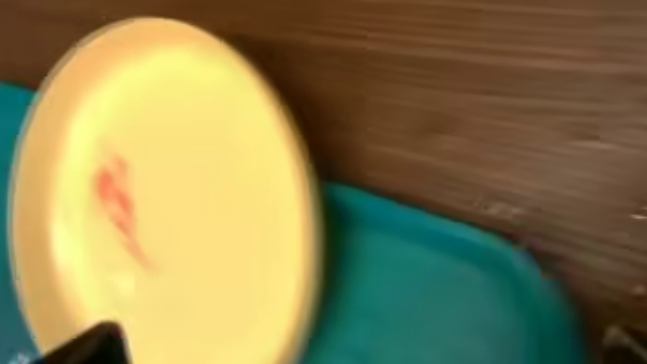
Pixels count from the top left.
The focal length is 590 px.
Check whether the distance from the camera to the point at <400, 184> is below 51 centimeters.
yes
Is the point at <4, 361> nearer to the point the photo was taken from than the point at <422, 317>?
no
Which one is farther, camera-wise: the point at <164, 184> or the point at <558, 10>?
the point at <164, 184>
